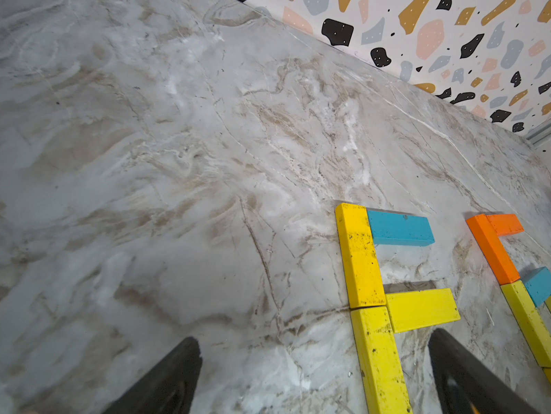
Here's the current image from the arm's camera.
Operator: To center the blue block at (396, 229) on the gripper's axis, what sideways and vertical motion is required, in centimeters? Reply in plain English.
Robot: The in-plane displacement from the gripper axis to the blue block at (396, 229) amounts to 9.4 cm to the right and 3.5 cm down.
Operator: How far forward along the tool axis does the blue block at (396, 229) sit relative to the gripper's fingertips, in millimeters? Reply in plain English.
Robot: For the fingertips to be even with the blue block at (396, 229), the arm must advance 148 mm.
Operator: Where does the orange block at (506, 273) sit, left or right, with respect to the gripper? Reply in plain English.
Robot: From the hand's current position, the orange block at (506, 273) is to the right.
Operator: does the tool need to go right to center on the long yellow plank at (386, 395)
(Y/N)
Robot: Y
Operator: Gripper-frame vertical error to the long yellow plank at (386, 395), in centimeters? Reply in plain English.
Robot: For the arm to point straight at the long yellow plank at (386, 395), its up/down shift in the gripper frame is 9.5 cm down.
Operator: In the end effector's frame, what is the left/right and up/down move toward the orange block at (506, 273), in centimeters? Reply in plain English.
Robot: The sideways and vertical offset from the gripper's axis to the orange block at (506, 273) is 25.7 cm to the right and 10.9 cm down.
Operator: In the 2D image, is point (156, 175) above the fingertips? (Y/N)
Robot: Y.
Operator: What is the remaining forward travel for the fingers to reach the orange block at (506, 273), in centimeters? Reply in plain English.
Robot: The approach-axis offset between the TCP and the orange block at (506, 273) is 17.1 cm.
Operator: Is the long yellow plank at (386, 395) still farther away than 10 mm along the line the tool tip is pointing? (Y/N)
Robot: Y
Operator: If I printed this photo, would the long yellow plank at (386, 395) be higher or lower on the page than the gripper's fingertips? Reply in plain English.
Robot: In the photo, the long yellow plank at (386, 395) appears lower than the gripper's fingertips.
